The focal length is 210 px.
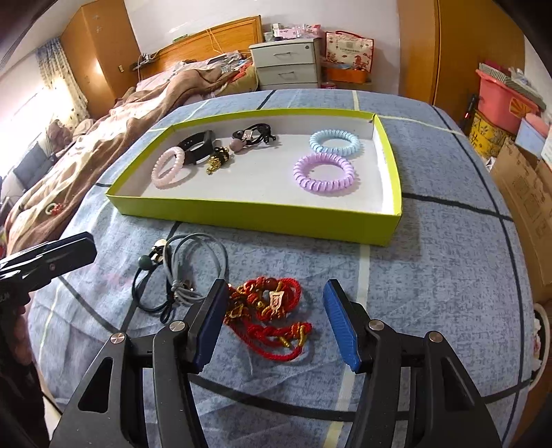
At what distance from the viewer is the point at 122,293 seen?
0.139 metres

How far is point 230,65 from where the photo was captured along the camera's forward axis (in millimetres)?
1128

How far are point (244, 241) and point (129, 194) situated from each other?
0.173 m

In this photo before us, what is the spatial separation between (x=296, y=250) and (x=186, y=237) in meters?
0.086

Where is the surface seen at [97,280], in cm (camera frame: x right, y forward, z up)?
(-17.6, 15.3, -4.9)

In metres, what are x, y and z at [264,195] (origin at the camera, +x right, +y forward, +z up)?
(-0.008, 0.176, 0.030)

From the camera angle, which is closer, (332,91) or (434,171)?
(434,171)

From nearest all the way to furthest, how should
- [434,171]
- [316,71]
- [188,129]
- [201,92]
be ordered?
[434,171] < [188,129] < [201,92] < [316,71]

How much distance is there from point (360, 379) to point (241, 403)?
6.6 cm

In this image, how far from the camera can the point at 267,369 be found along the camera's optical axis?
99mm

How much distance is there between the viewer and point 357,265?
0.128 m

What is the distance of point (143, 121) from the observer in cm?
62.4

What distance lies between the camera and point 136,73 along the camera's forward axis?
1.421 m

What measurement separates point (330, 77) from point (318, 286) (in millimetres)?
1574

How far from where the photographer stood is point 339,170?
0.181 m

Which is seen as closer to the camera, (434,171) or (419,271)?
(419,271)

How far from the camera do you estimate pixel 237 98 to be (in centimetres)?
36.0

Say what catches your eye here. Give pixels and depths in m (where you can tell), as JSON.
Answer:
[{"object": "yellow-green tray", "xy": [394, 192], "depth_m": 0.125}, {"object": "red cord bracelet", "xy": [270, 316]}]
